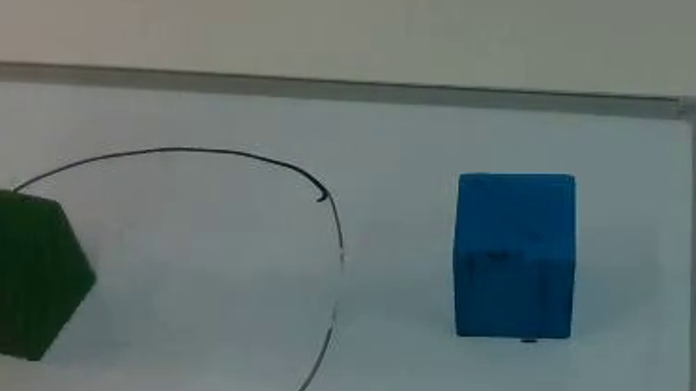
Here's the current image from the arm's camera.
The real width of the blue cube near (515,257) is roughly 4.8 centimeters.
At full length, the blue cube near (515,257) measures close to 6.9 centimeters.
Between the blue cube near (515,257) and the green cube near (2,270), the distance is 20.1 centimeters.
